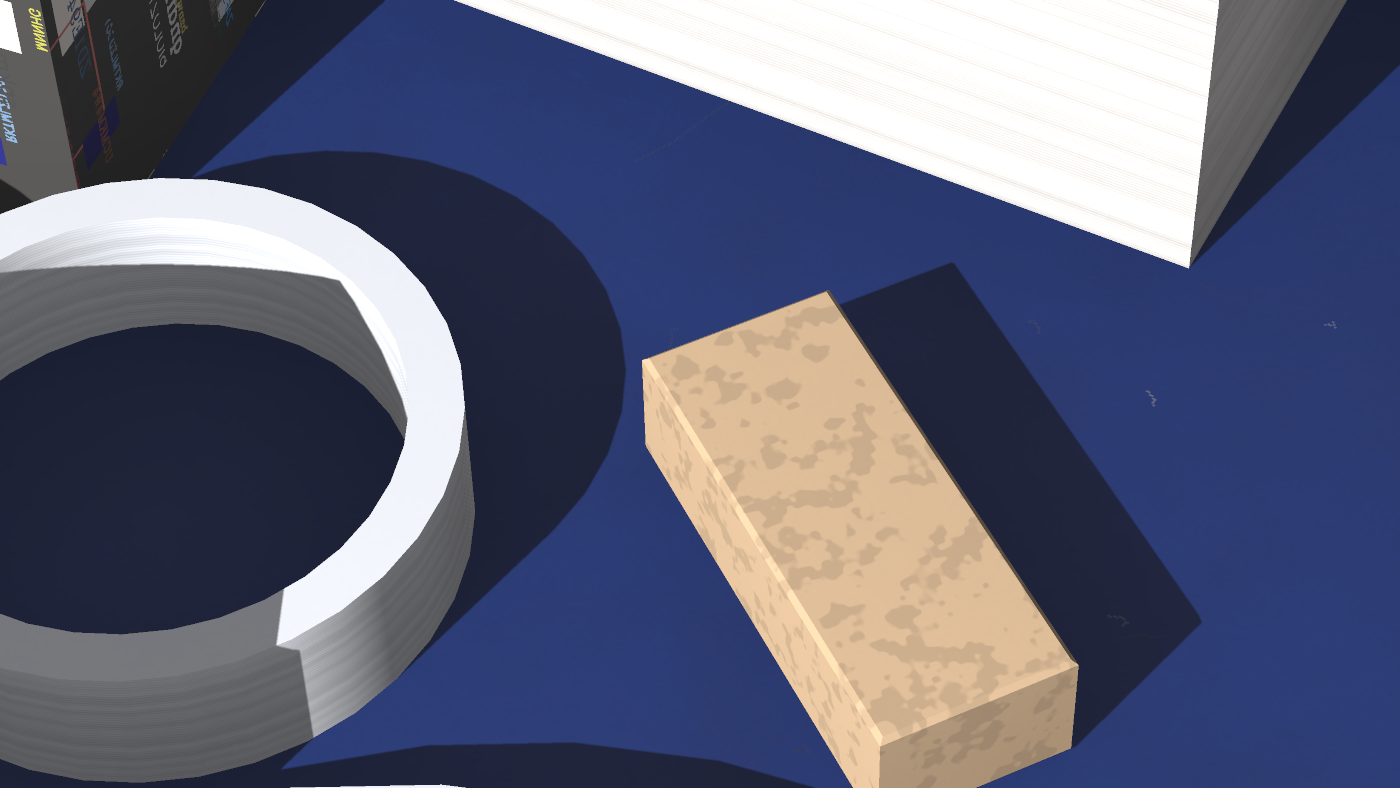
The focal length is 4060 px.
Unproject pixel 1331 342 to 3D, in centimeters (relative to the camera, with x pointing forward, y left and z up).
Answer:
(61.0, -9.5, 0.8)

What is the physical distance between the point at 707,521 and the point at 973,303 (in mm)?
62

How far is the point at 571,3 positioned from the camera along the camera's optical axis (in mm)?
646

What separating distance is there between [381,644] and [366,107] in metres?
0.114

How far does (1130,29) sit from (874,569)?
0.300ft

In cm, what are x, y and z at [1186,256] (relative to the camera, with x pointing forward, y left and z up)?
(61.8, -7.4, 2.1)

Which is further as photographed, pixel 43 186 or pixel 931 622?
pixel 43 186

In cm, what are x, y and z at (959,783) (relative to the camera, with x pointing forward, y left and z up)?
(55.6, -3.6, -5.3)

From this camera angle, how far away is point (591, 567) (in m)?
0.586

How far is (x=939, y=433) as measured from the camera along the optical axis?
0.600m

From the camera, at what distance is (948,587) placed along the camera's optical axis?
1.823 feet

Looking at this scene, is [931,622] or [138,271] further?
[138,271]

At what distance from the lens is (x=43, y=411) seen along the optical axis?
606mm

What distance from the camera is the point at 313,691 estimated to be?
1.837 feet

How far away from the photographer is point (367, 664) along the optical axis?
56.5cm

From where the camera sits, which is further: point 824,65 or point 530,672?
point 824,65

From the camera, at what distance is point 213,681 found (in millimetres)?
548

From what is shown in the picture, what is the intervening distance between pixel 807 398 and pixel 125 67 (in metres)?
0.120

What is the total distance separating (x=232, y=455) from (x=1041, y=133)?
0.131 meters

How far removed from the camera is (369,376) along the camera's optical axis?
604mm

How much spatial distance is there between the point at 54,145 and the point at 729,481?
0.117 metres
